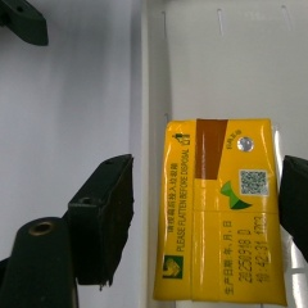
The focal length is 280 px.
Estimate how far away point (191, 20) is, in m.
0.275
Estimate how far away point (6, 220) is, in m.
0.205
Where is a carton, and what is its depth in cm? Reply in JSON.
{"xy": [222, 206], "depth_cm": 9.3}
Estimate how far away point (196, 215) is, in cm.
9.2
